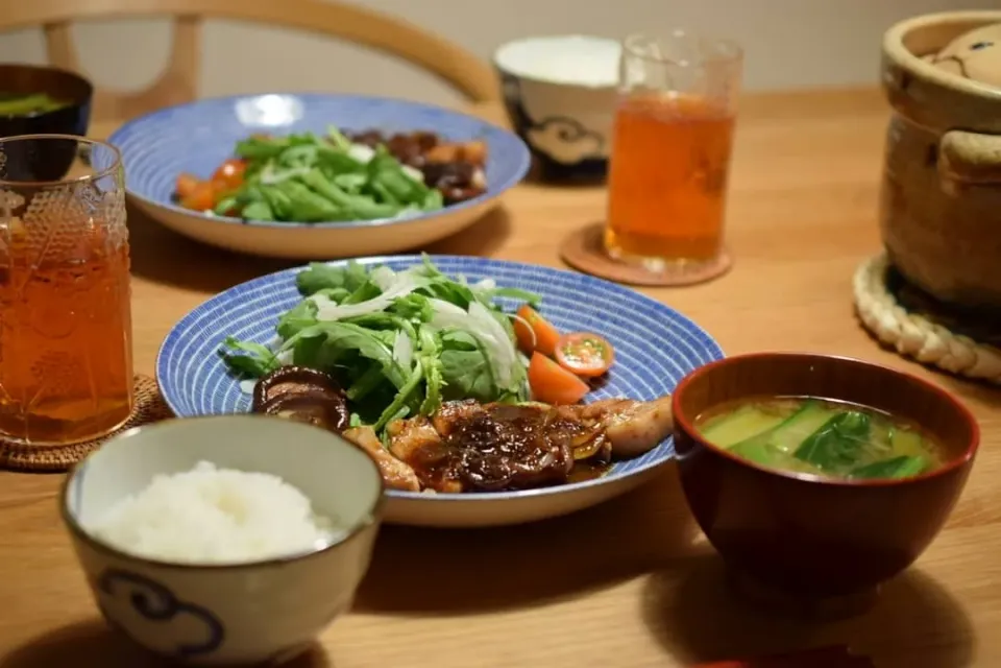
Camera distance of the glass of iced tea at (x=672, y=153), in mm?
about 951 millimeters
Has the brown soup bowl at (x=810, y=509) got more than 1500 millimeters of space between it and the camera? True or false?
false
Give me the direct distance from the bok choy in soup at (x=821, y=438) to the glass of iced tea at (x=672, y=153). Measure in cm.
about 31.8 centimeters
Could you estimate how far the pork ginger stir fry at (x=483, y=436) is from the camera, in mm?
about 720 millimeters
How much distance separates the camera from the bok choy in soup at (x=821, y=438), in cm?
about 66.4 centimeters
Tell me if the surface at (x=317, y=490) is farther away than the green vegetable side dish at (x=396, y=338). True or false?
false
